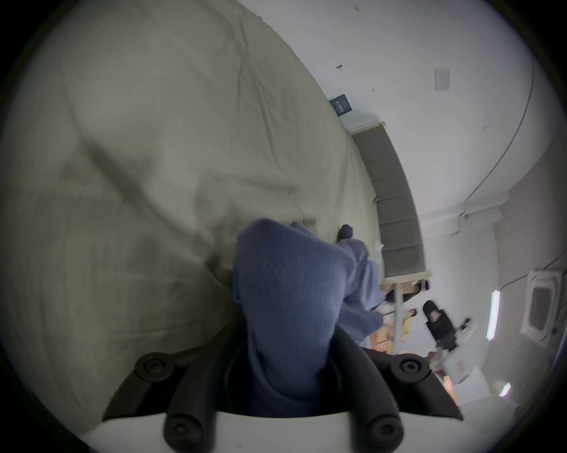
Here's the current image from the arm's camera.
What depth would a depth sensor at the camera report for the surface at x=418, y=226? 0.841 m.
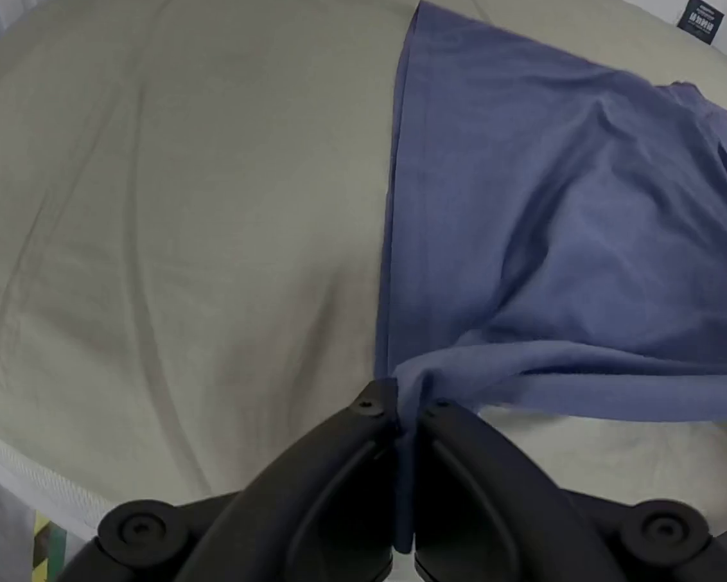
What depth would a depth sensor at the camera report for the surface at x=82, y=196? 0.217 m.
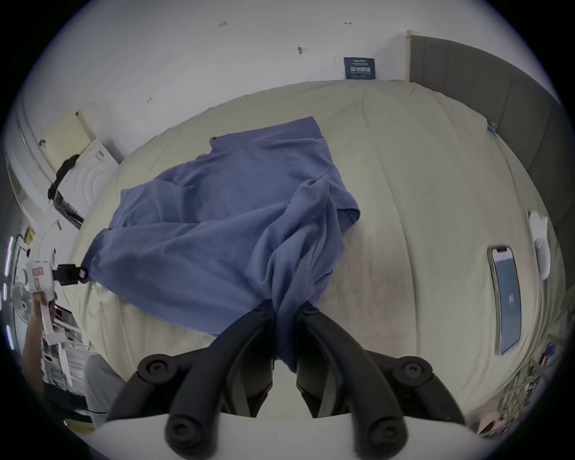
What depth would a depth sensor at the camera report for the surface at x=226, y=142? 0.303 m.
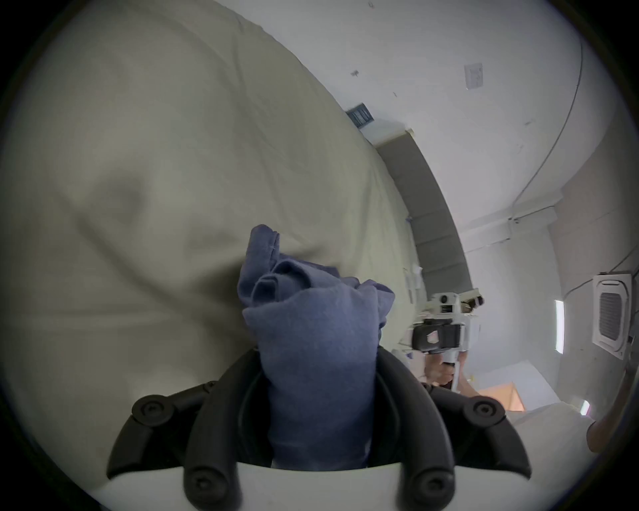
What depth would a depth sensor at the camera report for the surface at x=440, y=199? 0.978 m.
